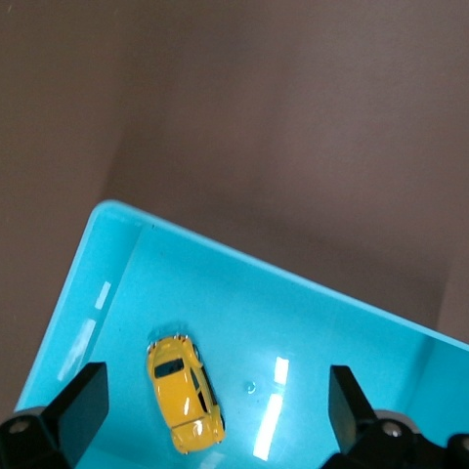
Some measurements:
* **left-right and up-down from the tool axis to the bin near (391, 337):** right: 6.0 in / down: 2.4 in
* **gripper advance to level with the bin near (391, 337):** 7.5 in
